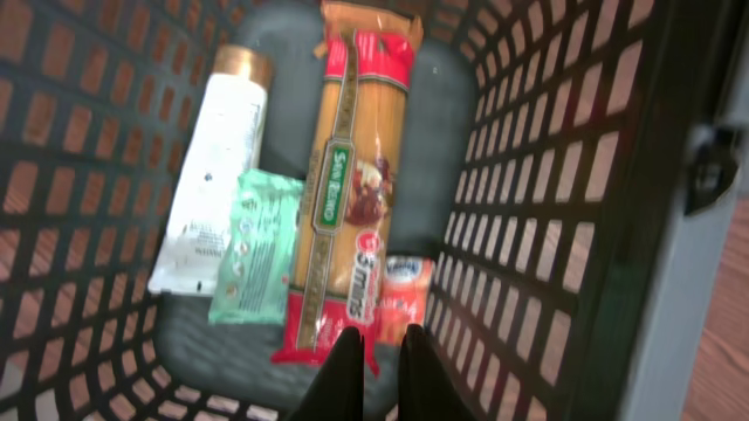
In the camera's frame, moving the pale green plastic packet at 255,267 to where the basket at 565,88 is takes 19.6 cm to the right, 10.8 cm up and 12.7 cm back.
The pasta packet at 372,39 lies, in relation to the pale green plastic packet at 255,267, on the right side of it in the image.
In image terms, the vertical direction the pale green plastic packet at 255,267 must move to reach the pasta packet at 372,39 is up.
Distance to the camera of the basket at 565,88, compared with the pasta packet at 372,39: closer.
